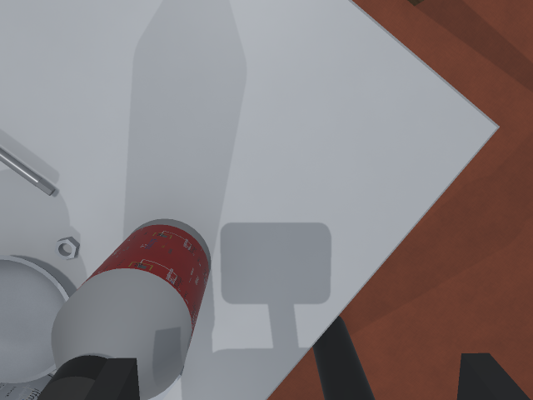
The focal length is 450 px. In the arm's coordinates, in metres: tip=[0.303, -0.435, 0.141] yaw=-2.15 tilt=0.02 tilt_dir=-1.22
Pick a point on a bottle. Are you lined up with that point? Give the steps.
Bottle: at (132, 312)
Going straight down, the gripper lands at: (275, 223)
Offset right in the picture: about -0.062 m
Offset up in the picture: about -0.004 m
Picture right, in the arm's axes = (cos(yaw), sin(yaw)) = (cos(-2.15), sin(-2.15)) = (-0.547, -0.837)
Picture up, in the arm's axes = (-sin(yaw), cos(yaw)) = (0.837, -0.547)
Move = offset right * picture right + offset up * picture up = -0.062 * (-0.547, -0.837) + (-0.004) * (0.837, -0.547) = (0.031, 0.054) m
Goal = tip + move = (0.303, -0.435) + (0.031, 0.054) = (0.334, -0.381) m
Distance to move = sqrt(0.031^2 + 0.054^2) = 0.062 m
Lined up (within 0.02 m)? 0.062 >= 0.02, so no
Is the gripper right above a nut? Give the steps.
Nut: at (62, 252)
Going straight down, the gripper lands at: (275, 223)
Offset right in the picture: about -0.139 m
Offset up in the picture: about -0.016 m
Picture right, in the arm's axes = (cos(yaw), sin(yaw)) = (cos(-2.15), sin(-2.15)) = (-0.547, -0.837)
Picture up, in the arm's axes = (-sin(yaw), cos(yaw)) = (0.837, -0.547)
Move = offset right * picture right + offset up * picture up = -0.139 * (-0.547, -0.837) + (-0.016) * (0.837, -0.547) = (0.063, 0.125) m
Goal = tip + move = (0.303, -0.435) + (0.063, 0.125) = (0.366, -0.310) m
Distance to move = sqrt(0.063^2 + 0.125^2) = 0.140 m
Lined up (within 0.02 m)? 0.140 >= 0.02, so no
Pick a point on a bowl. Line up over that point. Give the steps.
Bowl: at (27, 319)
Going straight down, the gripper lands at: (275, 223)
Offset right in the picture: about -0.168 m
Offset up in the picture: about -0.063 m
Picture right, in the arm's axes = (cos(yaw), sin(yaw)) = (cos(-2.15), sin(-2.15)) = (-0.547, -0.837)
Picture up, in the arm's axes = (-sin(yaw), cos(yaw)) = (0.837, -0.547)
Move = offset right * picture right + offset up * picture up = -0.168 * (-0.547, -0.837) + (-0.063) * (0.837, -0.547) = (0.039, 0.175) m
Goal = tip + move = (0.303, -0.435) + (0.039, 0.175) = (0.342, -0.260) m
Distance to move = sqrt(0.039^2 + 0.175^2) = 0.179 m
Lined up to begin with (within 0.02 m)? 0.179 >= 0.02, so no
